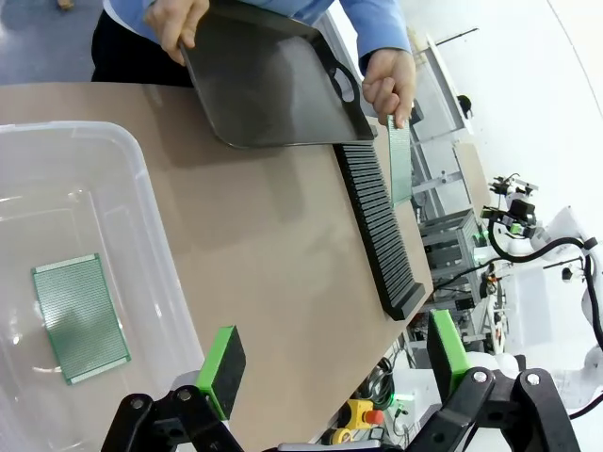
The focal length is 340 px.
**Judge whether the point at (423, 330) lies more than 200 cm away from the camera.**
Yes.

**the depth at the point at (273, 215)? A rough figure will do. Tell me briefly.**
Looks like 56 cm.

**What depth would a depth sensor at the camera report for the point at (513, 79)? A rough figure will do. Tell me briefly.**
Around 320 cm.

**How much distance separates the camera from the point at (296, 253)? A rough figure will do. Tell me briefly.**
Its depth is about 59 cm.

